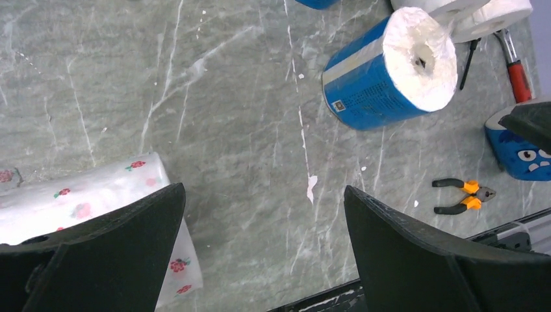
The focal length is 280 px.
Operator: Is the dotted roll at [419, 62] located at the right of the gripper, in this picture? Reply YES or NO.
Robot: YES
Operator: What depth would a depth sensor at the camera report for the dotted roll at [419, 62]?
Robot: 10.8 inches
